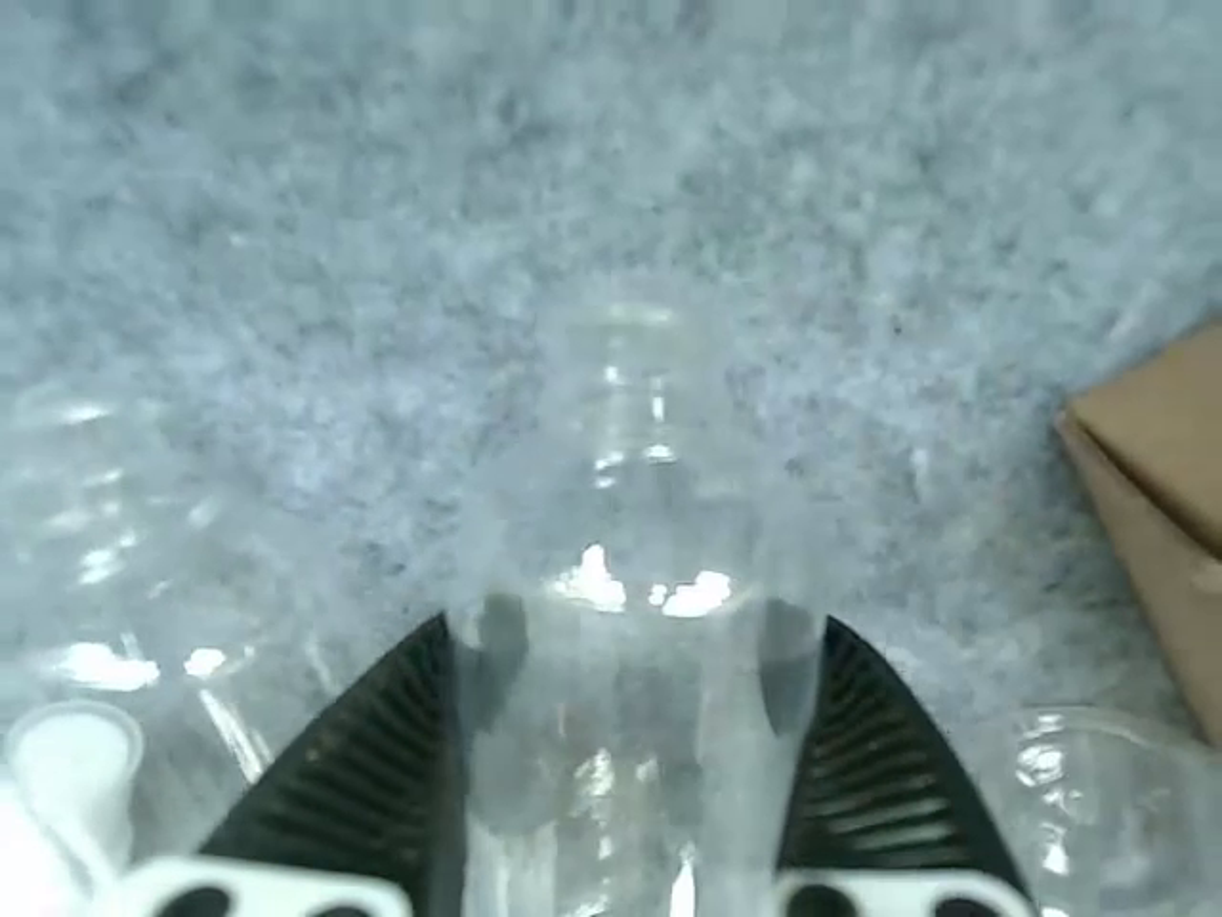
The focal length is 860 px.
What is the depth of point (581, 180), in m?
0.098
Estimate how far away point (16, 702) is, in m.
0.130
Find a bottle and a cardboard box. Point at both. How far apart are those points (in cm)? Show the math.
Bottle: at (642, 669), depth ≈ 11.3 cm
Cardboard box: at (1142, 434), depth ≈ 9.3 cm
Gap across the image ≈ 6.2 cm
Depth gap = 11.3 - 9.3 = 2.0 cm
Distance = sqrt(gap across the image^2 + depth gap^2) = sqrt(6.2^2 + 2.0^2) = 6.5 cm
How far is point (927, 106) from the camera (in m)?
0.094
